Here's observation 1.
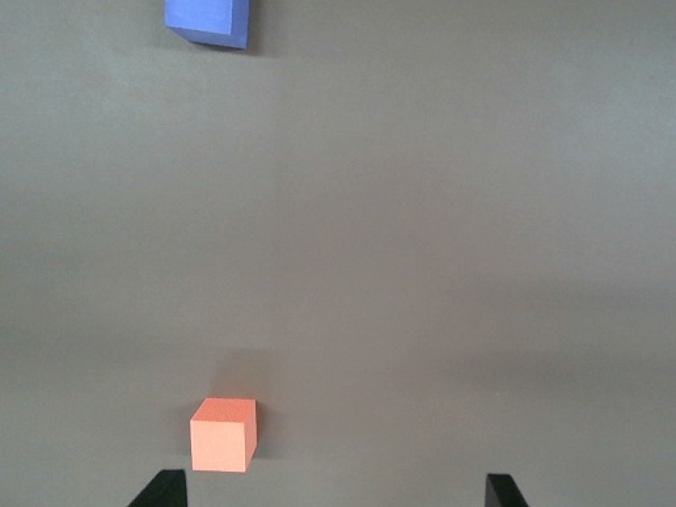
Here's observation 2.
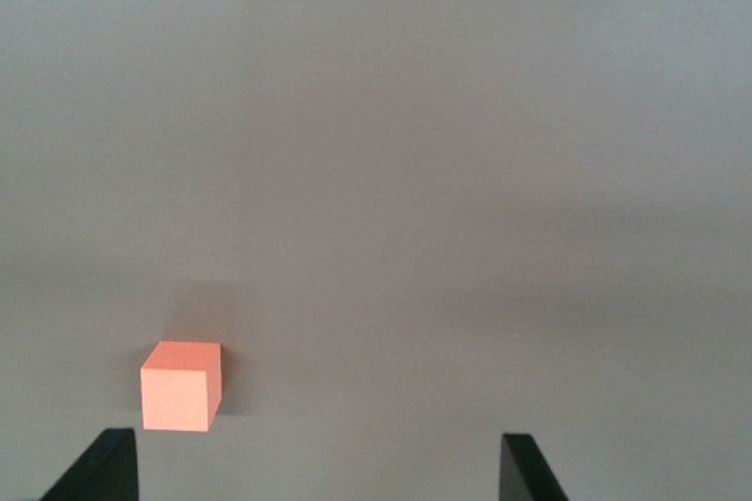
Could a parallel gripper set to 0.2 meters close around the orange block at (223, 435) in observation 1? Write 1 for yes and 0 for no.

1

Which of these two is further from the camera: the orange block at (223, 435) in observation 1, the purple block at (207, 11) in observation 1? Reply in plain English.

The orange block is further away.

